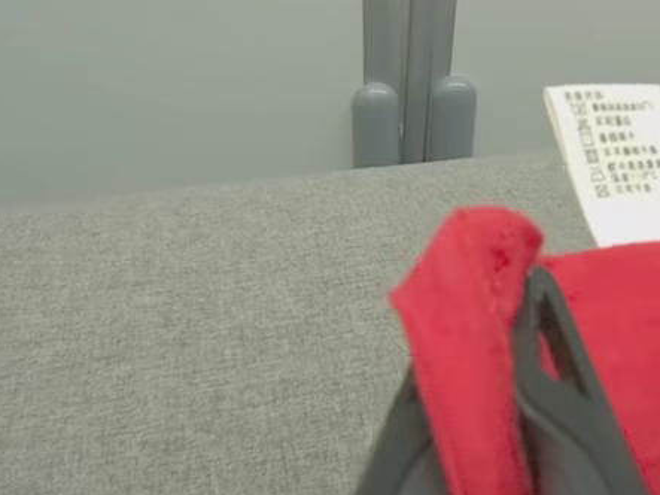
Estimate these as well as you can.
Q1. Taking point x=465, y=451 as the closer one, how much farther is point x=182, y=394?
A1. 13 cm

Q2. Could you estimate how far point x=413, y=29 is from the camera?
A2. 59 cm

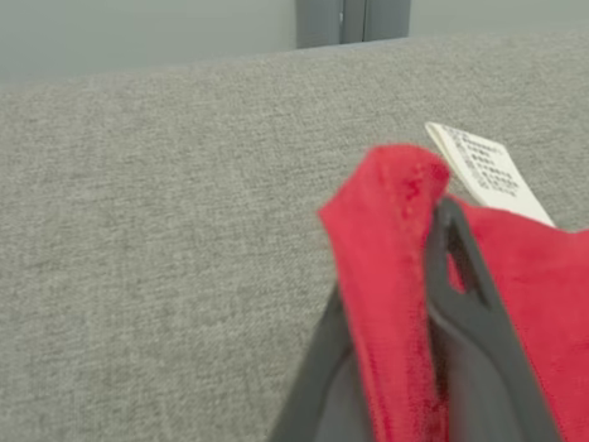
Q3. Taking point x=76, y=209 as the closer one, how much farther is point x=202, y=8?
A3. 37 cm

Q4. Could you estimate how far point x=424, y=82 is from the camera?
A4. 21 cm

